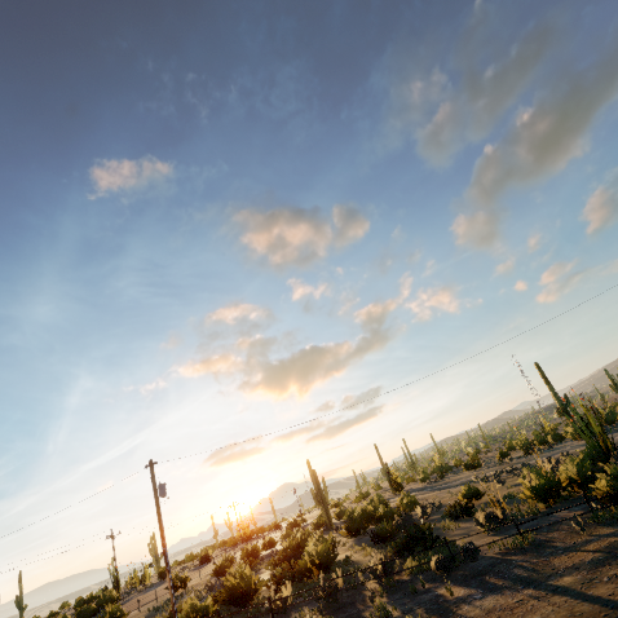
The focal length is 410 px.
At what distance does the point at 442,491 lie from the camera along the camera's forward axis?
4772cm

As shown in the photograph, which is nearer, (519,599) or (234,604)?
(519,599)

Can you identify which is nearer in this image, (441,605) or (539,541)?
(441,605)

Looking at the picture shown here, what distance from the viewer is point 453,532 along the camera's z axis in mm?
22493

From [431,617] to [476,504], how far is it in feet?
66.2

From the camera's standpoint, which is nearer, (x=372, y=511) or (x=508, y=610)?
(x=508, y=610)

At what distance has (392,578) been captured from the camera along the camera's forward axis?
54.7 ft

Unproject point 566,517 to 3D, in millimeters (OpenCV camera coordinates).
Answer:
(10517, 8661, 17200)

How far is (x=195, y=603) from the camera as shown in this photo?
788 inches

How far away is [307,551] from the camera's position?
74.1 feet

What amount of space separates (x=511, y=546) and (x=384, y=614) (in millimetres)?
5905

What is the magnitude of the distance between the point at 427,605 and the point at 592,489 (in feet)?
44.2

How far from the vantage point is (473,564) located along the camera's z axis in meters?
15.4

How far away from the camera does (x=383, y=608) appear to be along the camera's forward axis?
1356cm

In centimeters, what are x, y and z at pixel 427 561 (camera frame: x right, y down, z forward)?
(459, 1000, 1628)

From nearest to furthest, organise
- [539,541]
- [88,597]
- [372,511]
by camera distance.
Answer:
1. [539,541]
2. [372,511]
3. [88,597]

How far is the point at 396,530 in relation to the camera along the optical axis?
2839 centimetres

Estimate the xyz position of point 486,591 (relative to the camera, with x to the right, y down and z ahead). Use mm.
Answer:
(5154, 8321, 12176)

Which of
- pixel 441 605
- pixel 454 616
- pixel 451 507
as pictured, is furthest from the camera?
pixel 451 507

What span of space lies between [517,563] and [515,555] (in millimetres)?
1281

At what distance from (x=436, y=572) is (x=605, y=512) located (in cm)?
652

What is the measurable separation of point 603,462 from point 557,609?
850 inches

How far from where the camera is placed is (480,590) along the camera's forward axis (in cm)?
1242
